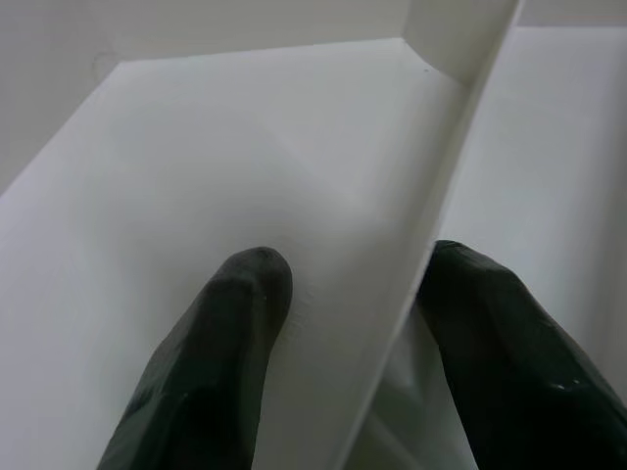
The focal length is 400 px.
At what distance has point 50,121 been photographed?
0.174m

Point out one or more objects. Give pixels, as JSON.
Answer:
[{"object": "rim wall", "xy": [430, 255]}]

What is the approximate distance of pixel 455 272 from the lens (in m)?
0.079

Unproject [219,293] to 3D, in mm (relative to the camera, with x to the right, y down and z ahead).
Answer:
(-17, 11, 71)

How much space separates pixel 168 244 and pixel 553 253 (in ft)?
0.367

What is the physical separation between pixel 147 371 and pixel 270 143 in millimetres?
95

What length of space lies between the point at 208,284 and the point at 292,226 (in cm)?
4.9

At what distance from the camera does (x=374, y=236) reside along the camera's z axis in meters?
0.114

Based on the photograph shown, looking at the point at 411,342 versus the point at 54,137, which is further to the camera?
the point at 54,137

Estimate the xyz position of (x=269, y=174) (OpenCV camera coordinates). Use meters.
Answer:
(-0.016, -0.020, 0.134)

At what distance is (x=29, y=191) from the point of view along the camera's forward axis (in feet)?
0.523

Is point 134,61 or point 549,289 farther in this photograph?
point 134,61

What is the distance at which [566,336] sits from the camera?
6.3cm

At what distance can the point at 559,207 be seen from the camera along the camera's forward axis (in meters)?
0.111

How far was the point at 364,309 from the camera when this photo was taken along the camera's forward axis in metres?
0.103

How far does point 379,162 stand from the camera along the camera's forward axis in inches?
5.03

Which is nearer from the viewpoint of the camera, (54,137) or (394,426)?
(394,426)

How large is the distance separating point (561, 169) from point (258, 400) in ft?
0.344
